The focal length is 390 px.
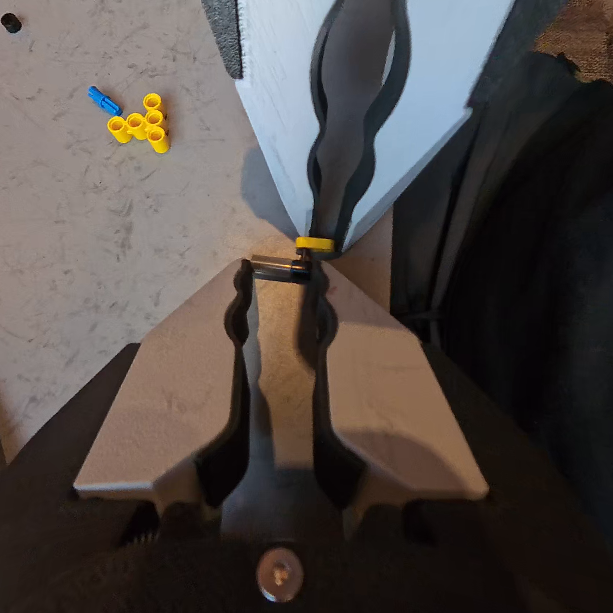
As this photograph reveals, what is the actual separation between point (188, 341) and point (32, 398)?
0.316 ft

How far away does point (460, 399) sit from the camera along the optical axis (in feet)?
0.268

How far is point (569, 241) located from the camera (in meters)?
0.165

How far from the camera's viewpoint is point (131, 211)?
0.523ft

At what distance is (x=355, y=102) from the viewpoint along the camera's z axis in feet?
0.557

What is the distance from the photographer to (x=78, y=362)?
0.147 meters

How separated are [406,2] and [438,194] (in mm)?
174

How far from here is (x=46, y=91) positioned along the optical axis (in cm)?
17.0

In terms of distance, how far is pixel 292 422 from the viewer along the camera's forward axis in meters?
0.144

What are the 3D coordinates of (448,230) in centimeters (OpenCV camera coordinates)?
(8.8, -4.7, 24.7)

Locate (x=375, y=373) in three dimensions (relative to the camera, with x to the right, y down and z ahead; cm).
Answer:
(1.5, 1.5, 8.7)

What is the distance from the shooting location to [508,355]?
18.3 cm

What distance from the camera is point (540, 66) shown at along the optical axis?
10.94 inches

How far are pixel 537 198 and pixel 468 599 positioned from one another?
19.9 cm

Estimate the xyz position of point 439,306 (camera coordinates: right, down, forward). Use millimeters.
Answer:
(80, 0, 241)

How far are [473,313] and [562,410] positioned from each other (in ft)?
0.214

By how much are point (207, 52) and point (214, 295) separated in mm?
132
